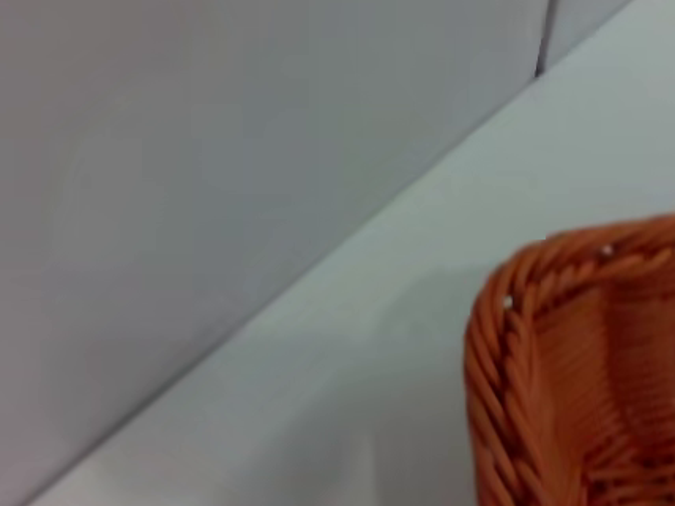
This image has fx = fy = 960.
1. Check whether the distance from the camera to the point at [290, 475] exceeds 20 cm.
yes
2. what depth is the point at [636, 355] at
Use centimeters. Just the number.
27.2
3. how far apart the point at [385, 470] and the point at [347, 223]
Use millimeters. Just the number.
85
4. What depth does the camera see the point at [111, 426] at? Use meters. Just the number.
0.317
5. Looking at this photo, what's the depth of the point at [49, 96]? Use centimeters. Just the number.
19.4
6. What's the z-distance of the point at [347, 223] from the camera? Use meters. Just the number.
0.334
